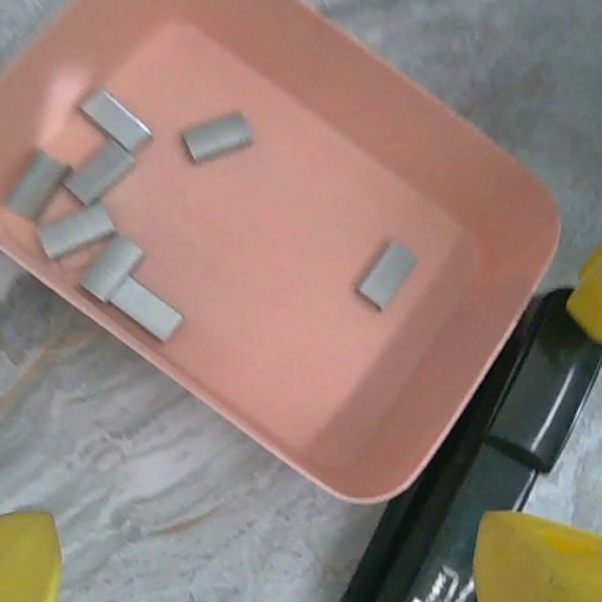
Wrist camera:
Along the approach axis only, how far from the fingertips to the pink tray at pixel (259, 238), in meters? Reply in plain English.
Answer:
Along where the gripper points, the separation between its tips and the pink tray is 0.163m.
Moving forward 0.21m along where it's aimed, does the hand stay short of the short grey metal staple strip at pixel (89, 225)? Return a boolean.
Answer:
False
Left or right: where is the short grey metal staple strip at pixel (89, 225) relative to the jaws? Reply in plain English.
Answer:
The lateral correction needed for the short grey metal staple strip at pixel (89, 225) is to the left.
